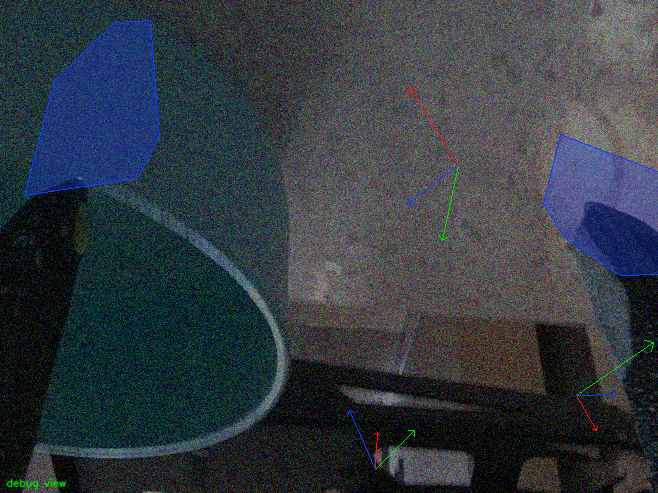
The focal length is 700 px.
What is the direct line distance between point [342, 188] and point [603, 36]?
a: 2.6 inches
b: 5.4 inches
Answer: a
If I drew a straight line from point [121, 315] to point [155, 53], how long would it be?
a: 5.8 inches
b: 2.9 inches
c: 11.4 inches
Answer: b
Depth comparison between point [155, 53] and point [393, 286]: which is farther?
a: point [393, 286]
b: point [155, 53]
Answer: a
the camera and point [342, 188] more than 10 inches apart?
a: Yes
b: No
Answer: b
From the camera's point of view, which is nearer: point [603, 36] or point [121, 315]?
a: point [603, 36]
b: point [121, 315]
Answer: a
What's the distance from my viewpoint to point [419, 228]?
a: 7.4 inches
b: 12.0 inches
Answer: a
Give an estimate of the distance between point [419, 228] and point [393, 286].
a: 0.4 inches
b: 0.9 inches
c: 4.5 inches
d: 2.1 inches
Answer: b
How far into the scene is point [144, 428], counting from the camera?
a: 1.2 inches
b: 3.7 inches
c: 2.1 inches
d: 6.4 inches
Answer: d
